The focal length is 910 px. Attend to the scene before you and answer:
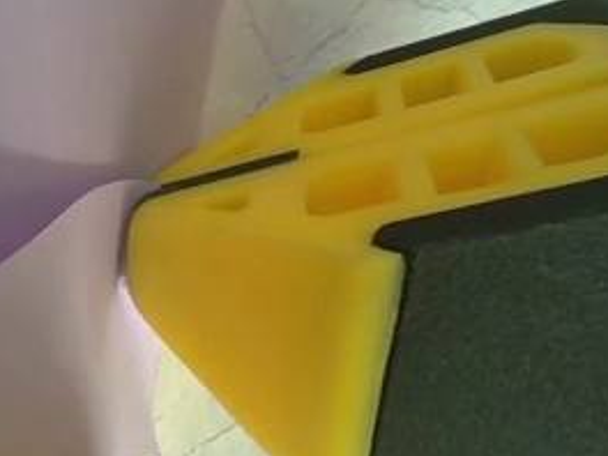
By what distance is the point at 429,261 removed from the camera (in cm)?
8.7

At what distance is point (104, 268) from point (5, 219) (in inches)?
0.88

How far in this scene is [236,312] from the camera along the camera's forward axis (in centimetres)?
10.2

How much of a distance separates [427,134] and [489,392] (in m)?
0.030

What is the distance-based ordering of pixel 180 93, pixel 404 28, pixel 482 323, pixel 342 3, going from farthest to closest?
pixel 404 28, pixel 342 3, pixel 180 93, pixel 482 323

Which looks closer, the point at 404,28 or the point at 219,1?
the point at 219,1

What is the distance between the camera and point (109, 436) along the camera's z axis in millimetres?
128

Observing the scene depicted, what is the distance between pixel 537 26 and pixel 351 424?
61 mm

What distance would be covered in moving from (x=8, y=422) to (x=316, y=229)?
44 mm

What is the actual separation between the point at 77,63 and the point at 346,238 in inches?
1.35

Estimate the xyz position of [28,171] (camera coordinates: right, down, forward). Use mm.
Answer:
(-29, -6, 94)

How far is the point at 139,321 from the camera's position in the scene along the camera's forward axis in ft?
0.412

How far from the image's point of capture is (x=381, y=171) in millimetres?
105

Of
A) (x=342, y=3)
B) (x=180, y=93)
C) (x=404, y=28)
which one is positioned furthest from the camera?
(x=404, y=28)

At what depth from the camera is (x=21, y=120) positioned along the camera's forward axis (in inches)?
3.54

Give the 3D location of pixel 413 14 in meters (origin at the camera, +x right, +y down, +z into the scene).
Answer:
(0.022, -0.044, 0.189)

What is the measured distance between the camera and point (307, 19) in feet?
0.471

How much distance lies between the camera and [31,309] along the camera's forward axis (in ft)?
0.334

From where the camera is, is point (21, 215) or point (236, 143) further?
point (236, 143)

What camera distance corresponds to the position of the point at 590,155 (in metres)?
0.102

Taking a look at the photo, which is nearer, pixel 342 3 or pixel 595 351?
pixel 595 351

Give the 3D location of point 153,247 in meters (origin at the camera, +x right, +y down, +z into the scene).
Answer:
(-0.018, 0.002, 0.109)
